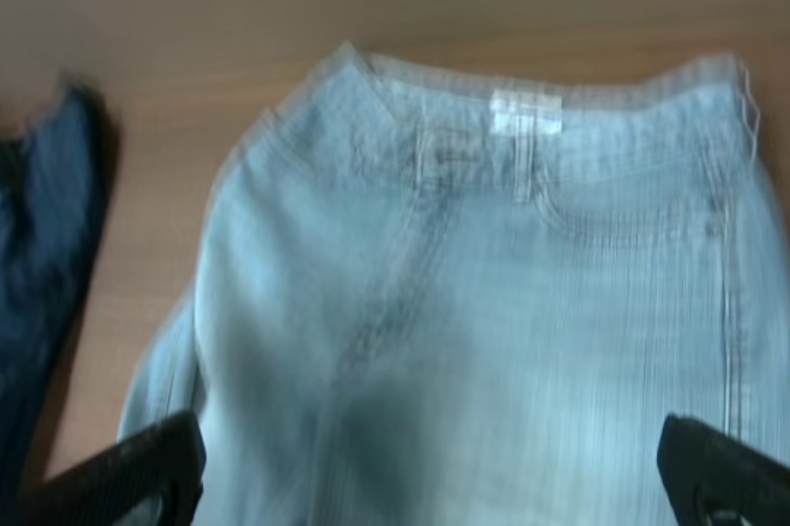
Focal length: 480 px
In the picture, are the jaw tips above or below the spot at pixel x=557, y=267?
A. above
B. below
B. below
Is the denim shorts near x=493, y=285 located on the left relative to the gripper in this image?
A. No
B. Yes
A. No
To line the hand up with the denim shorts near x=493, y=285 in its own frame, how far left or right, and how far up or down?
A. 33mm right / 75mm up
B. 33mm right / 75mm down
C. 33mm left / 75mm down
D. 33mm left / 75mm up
B. 33mm right / 75mm down
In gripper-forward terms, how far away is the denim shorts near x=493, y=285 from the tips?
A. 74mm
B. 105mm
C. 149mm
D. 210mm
D. 210mm
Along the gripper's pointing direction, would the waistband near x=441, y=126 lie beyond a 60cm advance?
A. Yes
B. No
B. No
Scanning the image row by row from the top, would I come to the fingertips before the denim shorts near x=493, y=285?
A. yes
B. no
B. no
